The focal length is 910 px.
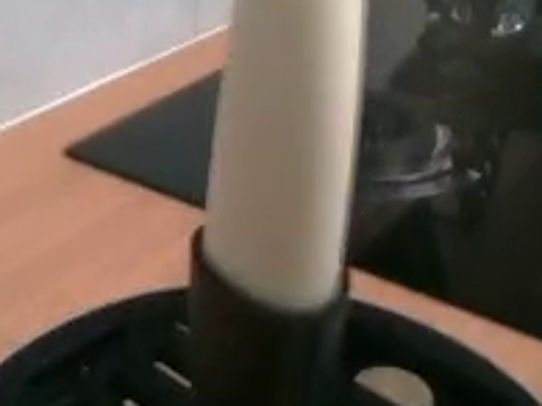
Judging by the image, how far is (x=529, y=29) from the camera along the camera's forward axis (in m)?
0.839

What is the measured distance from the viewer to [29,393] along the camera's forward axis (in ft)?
0.682

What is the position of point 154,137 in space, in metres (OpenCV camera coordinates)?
(-0.100, -0.055, 0.779)

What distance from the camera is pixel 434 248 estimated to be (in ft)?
2.084

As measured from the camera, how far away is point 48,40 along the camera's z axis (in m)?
0.808

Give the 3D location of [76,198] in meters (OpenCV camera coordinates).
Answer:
(-0.149, -0.002, 0.694)

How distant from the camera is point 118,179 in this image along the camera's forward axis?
2.369 feet

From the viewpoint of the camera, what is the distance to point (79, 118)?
80.5 centimetres

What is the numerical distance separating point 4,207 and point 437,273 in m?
0.323

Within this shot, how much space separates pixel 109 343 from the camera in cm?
22.5

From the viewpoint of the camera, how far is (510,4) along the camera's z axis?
83.9 centimetres

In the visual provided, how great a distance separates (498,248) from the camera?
641 millimetres

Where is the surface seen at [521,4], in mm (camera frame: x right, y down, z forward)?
(225, -178, 844)
